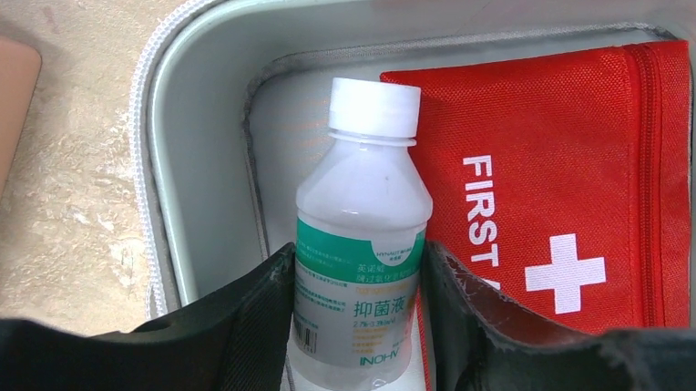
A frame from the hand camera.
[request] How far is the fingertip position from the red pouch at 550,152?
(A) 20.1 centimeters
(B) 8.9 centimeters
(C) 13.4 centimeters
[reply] B
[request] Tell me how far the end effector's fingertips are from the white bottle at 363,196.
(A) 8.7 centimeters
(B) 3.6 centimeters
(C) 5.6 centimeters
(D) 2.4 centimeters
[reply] B
